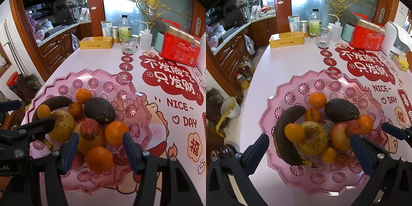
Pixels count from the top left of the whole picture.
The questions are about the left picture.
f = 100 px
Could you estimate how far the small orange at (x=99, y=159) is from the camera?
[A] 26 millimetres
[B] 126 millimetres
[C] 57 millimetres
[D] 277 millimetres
[B] 126 millimetres
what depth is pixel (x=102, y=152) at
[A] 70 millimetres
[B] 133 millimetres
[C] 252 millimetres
[B] 133 millimetres
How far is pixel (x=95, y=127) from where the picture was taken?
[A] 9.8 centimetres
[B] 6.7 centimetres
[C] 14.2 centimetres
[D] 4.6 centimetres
[C] 14.2 centimetres
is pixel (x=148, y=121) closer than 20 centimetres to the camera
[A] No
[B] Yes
[B] Yes
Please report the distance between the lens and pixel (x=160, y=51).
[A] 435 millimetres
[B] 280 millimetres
[A] 435 millimetres
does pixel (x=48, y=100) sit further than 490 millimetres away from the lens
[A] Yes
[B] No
[B] No
